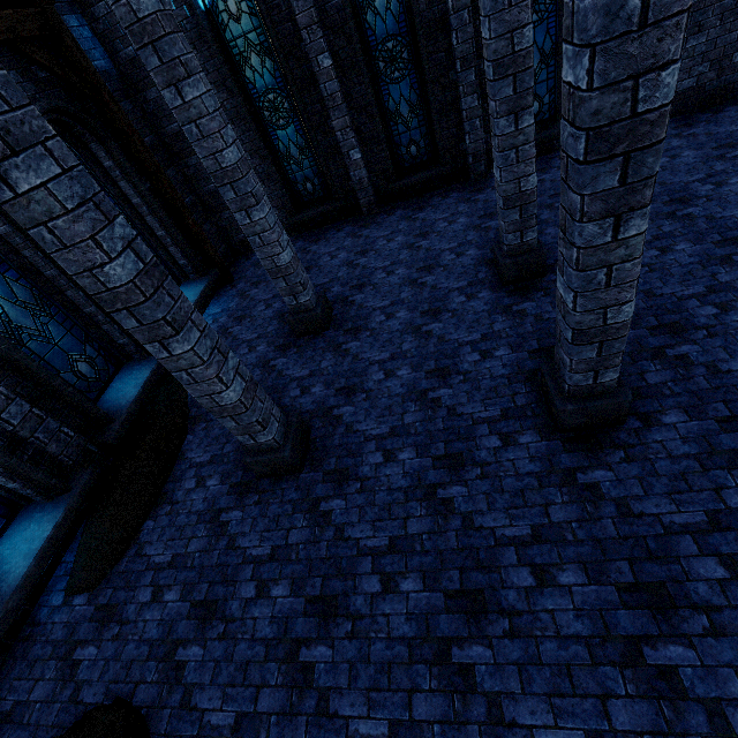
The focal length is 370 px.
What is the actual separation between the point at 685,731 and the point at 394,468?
10.2 feet

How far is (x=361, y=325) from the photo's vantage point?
704cm

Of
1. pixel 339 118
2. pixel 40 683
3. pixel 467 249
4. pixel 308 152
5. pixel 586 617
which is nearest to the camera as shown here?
pixel 586 617

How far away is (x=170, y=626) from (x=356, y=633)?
2.31 m

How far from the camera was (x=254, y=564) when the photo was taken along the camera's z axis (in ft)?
14.6

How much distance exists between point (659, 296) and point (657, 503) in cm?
315

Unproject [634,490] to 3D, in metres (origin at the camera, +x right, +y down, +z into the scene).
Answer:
(2.65, 1.21, 3.68)

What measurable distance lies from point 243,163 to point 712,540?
275 inches

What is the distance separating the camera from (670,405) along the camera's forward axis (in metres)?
4.14

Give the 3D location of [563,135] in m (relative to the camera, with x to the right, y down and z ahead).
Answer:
(1.35, -1.62, 2.56)

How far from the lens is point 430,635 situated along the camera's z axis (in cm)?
341

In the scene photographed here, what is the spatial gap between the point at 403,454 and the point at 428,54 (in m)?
8.76

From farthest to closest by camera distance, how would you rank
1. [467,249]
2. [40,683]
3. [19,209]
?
[467,249] > [40,683] > [19,209]

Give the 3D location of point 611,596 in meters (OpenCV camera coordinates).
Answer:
(2.10, 1.97, 3.19)

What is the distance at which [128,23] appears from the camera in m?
4.23

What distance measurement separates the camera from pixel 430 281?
729 centimetres

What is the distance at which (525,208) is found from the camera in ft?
18.2

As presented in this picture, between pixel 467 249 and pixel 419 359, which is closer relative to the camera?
pixel 419 359

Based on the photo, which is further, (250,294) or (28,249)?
(250,294)

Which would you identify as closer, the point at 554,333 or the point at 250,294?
the point at 554,333

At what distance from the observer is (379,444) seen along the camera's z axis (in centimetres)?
505

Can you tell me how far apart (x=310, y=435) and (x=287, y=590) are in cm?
207

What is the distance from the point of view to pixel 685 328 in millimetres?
4742
